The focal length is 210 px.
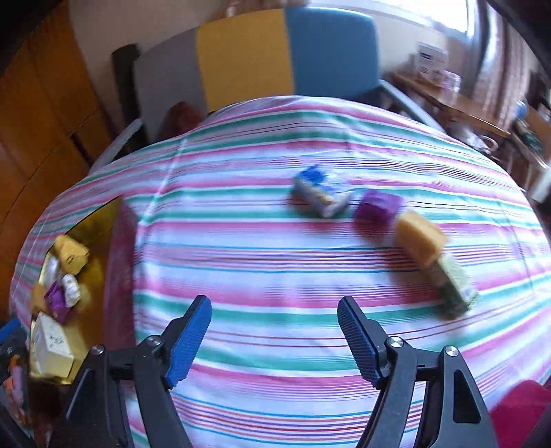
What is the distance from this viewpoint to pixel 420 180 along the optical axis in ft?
0.935

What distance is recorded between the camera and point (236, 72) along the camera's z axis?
645mm

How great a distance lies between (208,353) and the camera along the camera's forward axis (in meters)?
0.183

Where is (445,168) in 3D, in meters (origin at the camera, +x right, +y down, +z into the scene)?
(0.332, -0.140, 0.293)

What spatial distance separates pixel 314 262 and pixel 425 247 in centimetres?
12.6

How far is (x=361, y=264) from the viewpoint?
22.4 centimetres

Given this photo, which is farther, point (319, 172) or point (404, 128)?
point (404, 128)

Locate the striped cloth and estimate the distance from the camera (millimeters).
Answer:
(276,276), 228 millimeters

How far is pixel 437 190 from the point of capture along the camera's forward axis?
0.886 ft

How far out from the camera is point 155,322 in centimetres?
20.1

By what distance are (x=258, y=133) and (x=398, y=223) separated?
0.302m

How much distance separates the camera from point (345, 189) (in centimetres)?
25.4

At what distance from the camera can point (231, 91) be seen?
2.320ft

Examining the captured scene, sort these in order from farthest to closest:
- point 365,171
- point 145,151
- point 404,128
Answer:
point 145,151 → point 404,128 → point 365,171

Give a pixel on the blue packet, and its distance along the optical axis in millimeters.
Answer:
(321, 194), 255 millimeters

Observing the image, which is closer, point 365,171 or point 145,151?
point 365,171

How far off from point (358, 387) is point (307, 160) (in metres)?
0.325

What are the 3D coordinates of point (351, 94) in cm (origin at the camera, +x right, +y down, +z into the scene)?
(31.8, -59.9, 67.5)

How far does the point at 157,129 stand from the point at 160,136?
0.141ft
